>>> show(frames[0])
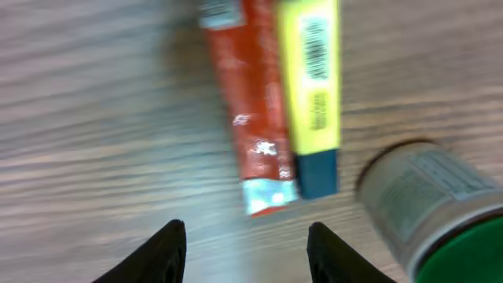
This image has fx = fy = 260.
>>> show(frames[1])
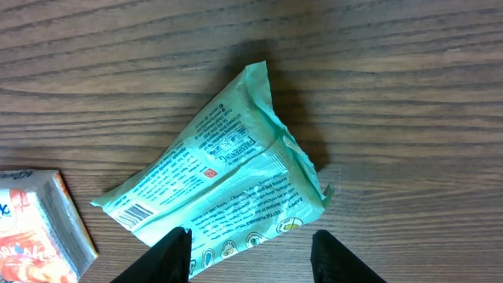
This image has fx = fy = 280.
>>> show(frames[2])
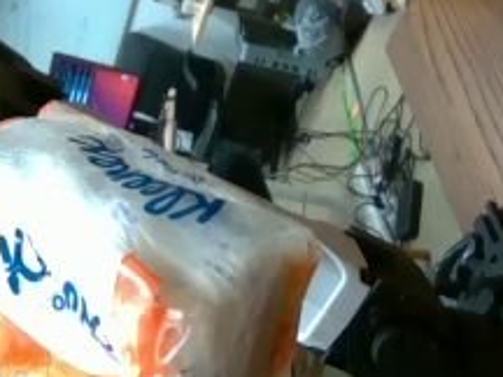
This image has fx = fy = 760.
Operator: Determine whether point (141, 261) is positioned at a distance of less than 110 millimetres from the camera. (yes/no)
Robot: yes
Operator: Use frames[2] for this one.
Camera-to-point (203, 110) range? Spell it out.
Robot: three thousand six hundred seventy-one millimetres
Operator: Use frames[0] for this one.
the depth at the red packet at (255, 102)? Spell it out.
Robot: one hundred nineteen millimetres
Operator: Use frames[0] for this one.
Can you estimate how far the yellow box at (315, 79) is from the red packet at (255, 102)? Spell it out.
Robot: twenty-nine millimetres
